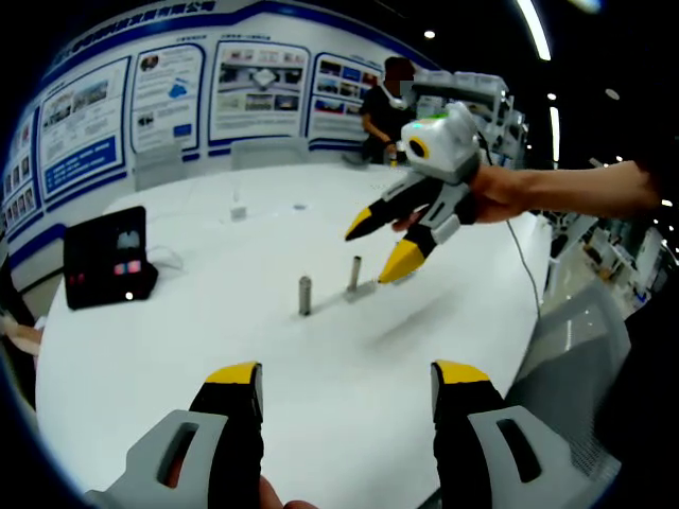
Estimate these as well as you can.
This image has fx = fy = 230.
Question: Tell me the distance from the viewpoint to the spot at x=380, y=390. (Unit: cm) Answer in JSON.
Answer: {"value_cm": 20.4}

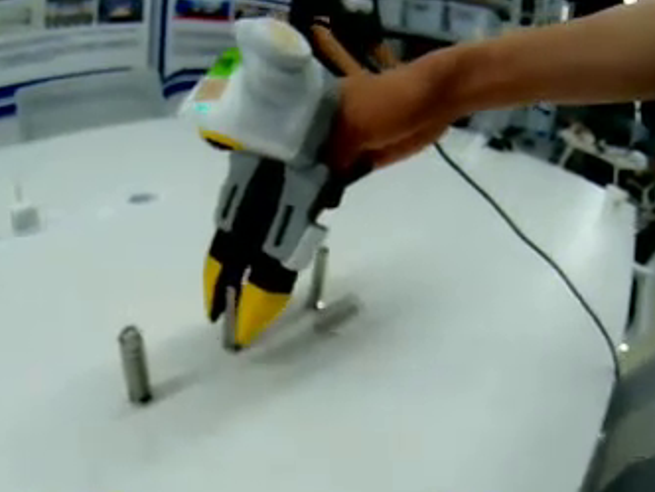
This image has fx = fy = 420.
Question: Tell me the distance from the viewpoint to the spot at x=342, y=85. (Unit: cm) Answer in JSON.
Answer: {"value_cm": 24.9}

